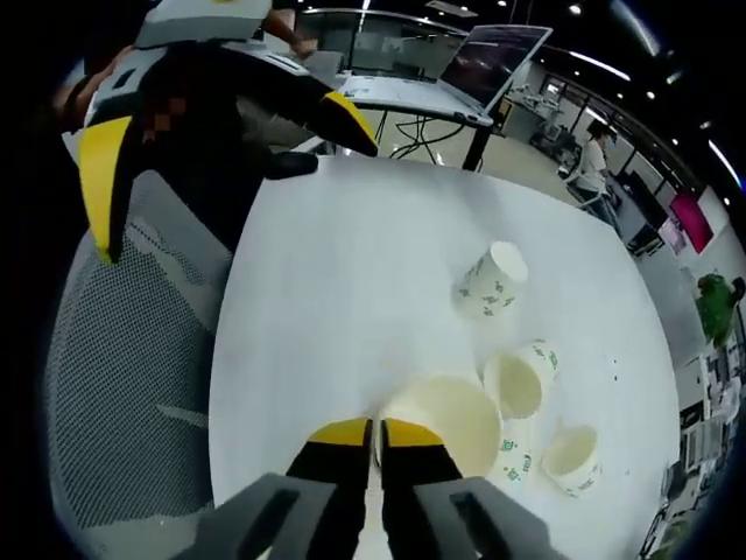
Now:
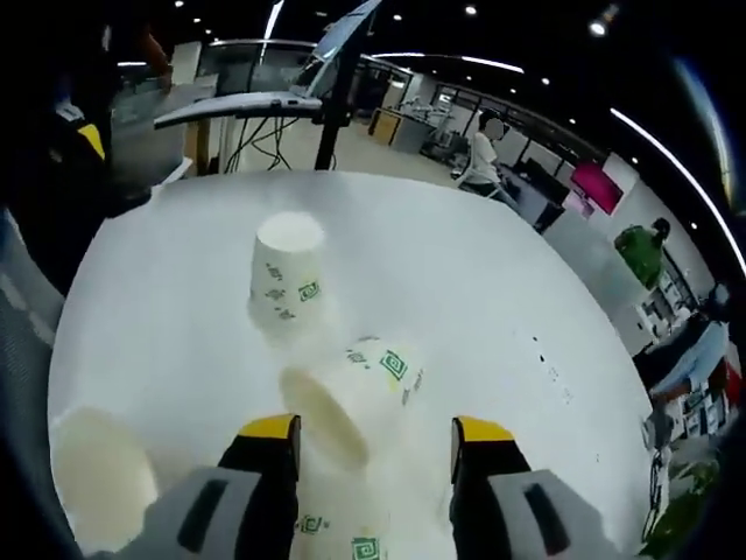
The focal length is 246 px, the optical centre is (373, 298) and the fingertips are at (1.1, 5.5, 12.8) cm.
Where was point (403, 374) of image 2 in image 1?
[556, 366]
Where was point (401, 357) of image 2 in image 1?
[556, 356]
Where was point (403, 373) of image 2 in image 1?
[556, 366]
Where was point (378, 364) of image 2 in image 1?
[548, 358]
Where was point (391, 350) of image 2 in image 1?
[552, 351]
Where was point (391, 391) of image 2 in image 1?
[551, 375]
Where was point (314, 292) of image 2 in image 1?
[510, 302]
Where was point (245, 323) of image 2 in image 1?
[447, 309]
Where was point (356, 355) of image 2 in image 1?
[538, 350]
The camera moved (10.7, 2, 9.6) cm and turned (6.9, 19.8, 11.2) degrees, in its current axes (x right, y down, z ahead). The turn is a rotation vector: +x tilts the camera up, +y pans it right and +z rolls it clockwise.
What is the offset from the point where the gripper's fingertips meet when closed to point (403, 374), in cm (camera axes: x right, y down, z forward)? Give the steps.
Same point in image 1: (556, 366)
Lens distortion: too large to triangulate
Depth ≈ 14.5 cm
Right of the camera = (x − centre x) × depth ÷ focal length = (403 − 373) × 14.5 ÷ 246 = 1.8 cm
Down from the camera = (y − centre y) × depth ÷ focal length = (374 − 298) × 14.5 ÷ 246 = 4.5 cm
Offset = (right, down, depth) − fingertips = (1.8, 4.5, 14.5) − (1.1, 5.5, 12.8) = (0.7, -1.0, 1.7) cm
Is that point where the fingertips would close? no
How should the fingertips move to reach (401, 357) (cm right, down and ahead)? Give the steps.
Same point in image 1: (556, 356)
Lens distortion: too large to triangulate
Depth ≈ 15.1 cm
Right of the camera = (x − centre x) × depth ÷ focal length = (401 − 373) × 15.1 ÷ 246 = 1.7 cm
Down from the camera = (y − centre y) × depth ÷ focal length = (357 − 298) × 15.1 ÷ 246 = 3.6 cm
Offset = (right, down, depth) − fingertips = (1.7, 3.6, 15.1) − (1.1, 5.5, 12.8) = (0.6, -1.9, 2.3) cm
Is that point where the fingertips would close? no
